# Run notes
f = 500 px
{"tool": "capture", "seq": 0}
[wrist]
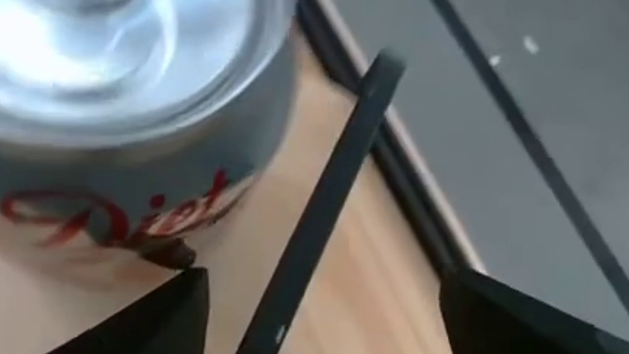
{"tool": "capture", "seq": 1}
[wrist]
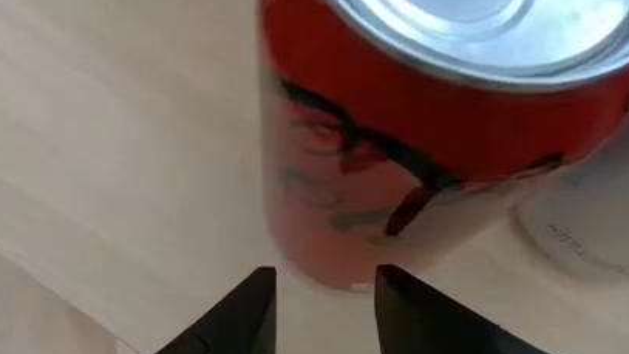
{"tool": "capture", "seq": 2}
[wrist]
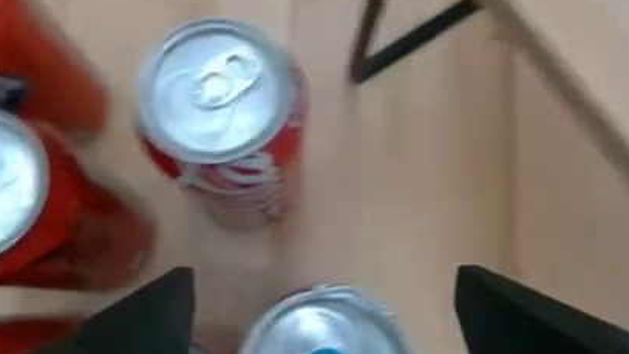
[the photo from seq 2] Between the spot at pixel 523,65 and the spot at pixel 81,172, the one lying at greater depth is the spot at pixel 523,65.
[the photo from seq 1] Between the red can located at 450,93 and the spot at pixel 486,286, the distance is 13 cm.
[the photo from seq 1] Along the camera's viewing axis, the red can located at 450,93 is 7 cm out.
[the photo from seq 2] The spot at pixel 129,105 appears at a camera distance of 30 cm.
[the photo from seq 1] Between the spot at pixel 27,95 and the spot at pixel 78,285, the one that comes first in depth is the spot at pixel 78,285.
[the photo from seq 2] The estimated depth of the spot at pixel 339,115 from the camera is 30 cm.
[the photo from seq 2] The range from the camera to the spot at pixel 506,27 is 16 cm.
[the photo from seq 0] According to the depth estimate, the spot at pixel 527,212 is 147 cm from the camera.
